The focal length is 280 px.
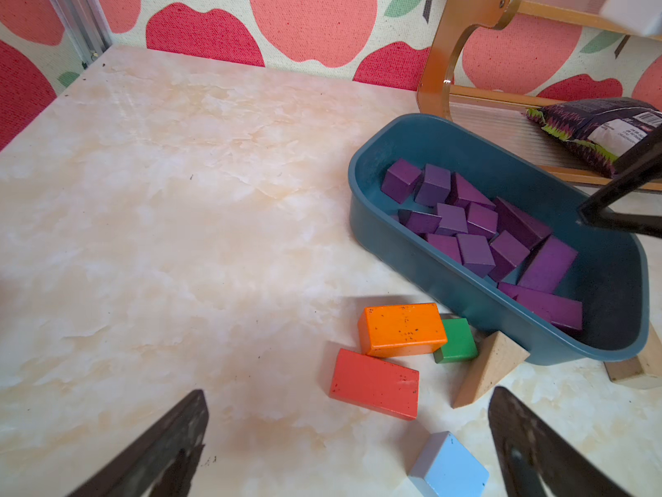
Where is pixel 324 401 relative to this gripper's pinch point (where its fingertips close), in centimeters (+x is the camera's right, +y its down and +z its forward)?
(-0.9, 5.2, 10.1)

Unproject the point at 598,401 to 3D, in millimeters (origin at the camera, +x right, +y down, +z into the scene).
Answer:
(215, 116, 215)

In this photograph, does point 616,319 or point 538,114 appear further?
point 538,114

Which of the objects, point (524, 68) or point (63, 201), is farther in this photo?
point (524, 68)

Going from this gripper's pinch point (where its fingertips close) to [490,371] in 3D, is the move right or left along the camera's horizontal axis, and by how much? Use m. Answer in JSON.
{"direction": "right", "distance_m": 0.107}

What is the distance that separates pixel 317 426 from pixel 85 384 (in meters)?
0.152

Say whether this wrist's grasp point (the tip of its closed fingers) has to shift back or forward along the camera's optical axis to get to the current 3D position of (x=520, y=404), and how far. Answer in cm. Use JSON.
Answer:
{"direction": "back", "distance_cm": 1.7}

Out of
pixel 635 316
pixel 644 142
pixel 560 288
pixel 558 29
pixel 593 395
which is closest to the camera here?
pixel 644 142

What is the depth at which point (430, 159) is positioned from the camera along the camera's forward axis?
12.21 inches

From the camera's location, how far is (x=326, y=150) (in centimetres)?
34.3

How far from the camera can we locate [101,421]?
181mm

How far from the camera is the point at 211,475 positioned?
0.172 metres

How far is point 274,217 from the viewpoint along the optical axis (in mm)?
279

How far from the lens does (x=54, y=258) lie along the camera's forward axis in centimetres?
23.4

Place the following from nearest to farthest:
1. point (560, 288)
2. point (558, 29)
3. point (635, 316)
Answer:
point (635, 316), point (560, 288), point (558, 29)

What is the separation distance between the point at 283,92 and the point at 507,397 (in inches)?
16.82

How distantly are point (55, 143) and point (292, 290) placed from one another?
0.959 ft

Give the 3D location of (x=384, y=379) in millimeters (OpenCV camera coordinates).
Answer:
(37, 85, 194)

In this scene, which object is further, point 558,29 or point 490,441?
point 558,29

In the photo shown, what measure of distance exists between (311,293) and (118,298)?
0.146 metres

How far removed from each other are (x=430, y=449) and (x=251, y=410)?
118 mm

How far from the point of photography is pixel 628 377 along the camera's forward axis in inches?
8.34

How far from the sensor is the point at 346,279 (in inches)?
9.85

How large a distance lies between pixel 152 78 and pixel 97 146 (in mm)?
138

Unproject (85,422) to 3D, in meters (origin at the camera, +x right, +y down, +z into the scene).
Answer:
(-0.150, 0.100, 0.180)

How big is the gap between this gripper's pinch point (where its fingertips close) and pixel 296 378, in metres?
0.118

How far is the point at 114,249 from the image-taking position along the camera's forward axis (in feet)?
0.797
